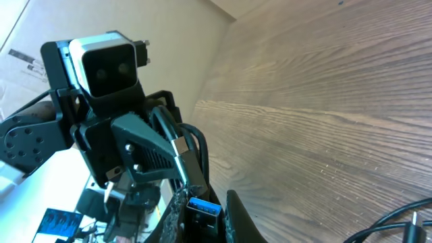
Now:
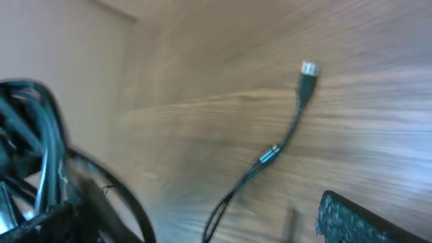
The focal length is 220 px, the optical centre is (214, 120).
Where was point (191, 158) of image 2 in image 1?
[268, 158]
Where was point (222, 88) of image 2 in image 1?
[316, 103]
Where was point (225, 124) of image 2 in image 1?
[312, 137]
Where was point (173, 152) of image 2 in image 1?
[250, 148]
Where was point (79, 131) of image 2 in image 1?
hidden
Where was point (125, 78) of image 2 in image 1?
[212, 71]
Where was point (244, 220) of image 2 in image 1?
[313, 226]
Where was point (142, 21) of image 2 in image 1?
[240, 22]
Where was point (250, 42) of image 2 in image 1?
[357, 67]
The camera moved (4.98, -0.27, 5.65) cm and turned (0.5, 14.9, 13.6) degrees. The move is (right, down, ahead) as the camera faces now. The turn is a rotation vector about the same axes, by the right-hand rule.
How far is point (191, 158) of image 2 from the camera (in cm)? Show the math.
Same point in image 1: (268, 158)
Lens distortion: small
Without the rotation = (268, 158) rotated by (-0.5, -14.9, -13.6) degrees = (218, 152)
Parallax in x = 218 - 191 = 27 px
Pixels from centre = 218 - 214 = 4 px
Depth = (focal length · move right - pixels from centre · move ahead) / parallax = (220 · 4.98 - 4 · 5.65) / 27 = (1095.6 - 22.6) / 27 = 1073 / 27 = 39.7 cm
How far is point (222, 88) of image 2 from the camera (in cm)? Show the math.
Same point in image 1: (316, 103)
Lens distortion: small
Without the rotation = (316, 103) rotated by (-0.5, -14.9, -13.6) degrees = (247, 91)
Parallax in x = 247 - 222 = 25 px
Pixels from centre = 247 - 214 = 33 px
Depth = (focal length · move right - pixels from centre · move ahead) / parallax = (220 · 4.98 - 33 · 5.65) / 25 = (1095.6 - 186.45) / 25 = 909.15 / 25 = 36.4 cm
